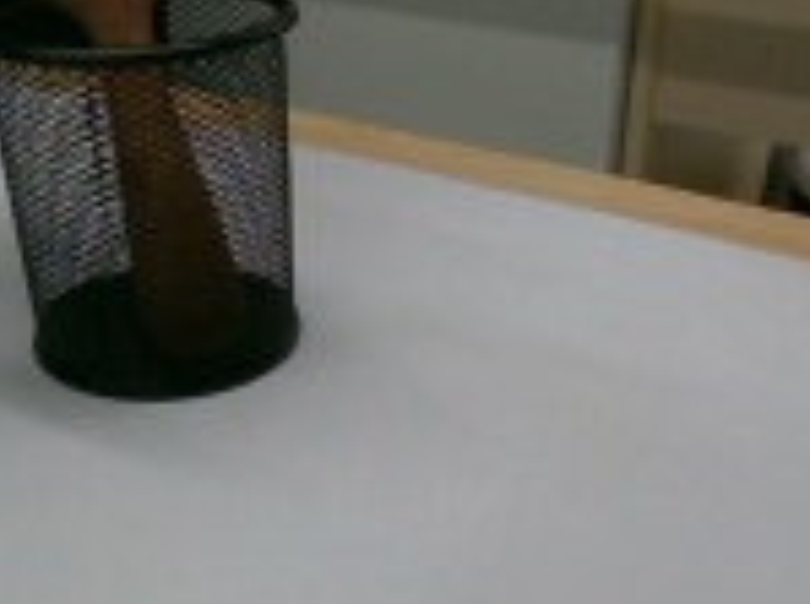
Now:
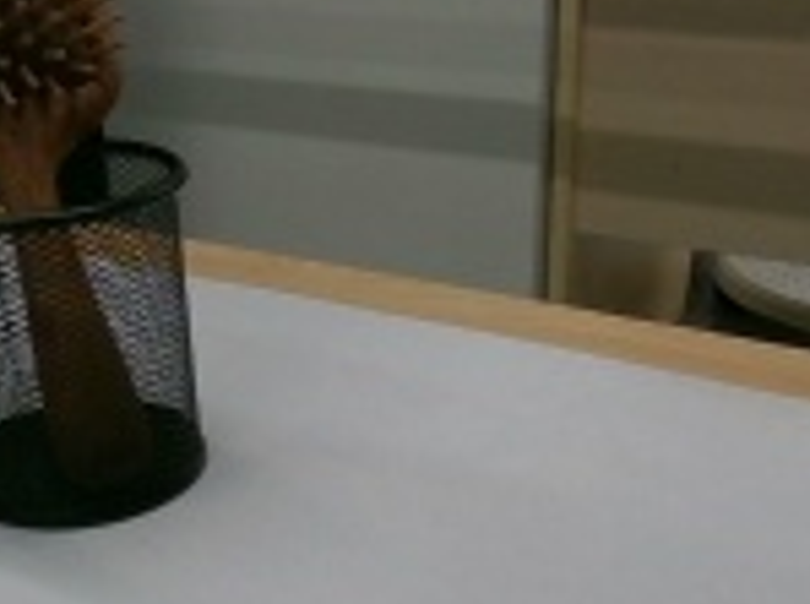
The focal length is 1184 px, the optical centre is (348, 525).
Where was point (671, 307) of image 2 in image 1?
[746, 205]
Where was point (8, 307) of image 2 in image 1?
[96, 156]
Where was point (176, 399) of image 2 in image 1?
[273, 265]
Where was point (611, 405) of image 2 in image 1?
[730, 292]
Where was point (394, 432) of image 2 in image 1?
[496, 312]
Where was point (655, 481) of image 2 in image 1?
[780, 375]
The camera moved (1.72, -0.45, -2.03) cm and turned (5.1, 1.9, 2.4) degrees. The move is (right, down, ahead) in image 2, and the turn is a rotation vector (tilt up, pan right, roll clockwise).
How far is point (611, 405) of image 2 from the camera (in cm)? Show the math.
In image 1: (730, 292)
Lens distortion: small
Corrected for the turn = (730, 292) rotated by (-5.1, -1.9, -2.4) degrees = (675, 387)
Parallax in x = 675 - 611 = 64 px
Pixels from centre = 675 - 348 = 327 px
Depth = (focal length · move right - pixels from centre · move ahead) / parallax = (1184 · 1.72 - 327 · (-2.03)) / 64 = (2036.48 - (-663.81)) / 64 = 2700.29 / 64 = 42.2 cm
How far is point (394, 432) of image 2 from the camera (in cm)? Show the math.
In image 1: (496, 312)
Lens distortion: small
Corrected for the turn = (496, 312) rotated by (-5.1, -1.9, -2.4) degrees = (448, 415)
Parallax in x = 448 - 394 = 54 px
Pixels from centre = 448 - 348 = 100 px
Depth = (focal length · move right - pixels from centre · move ahead) / parallax = (1184 · 1.72 - 100 · (-2.03)) / 54 = (2036.48 - (-203)) / 54 = 2239.48 / 54 = 41.5 cm
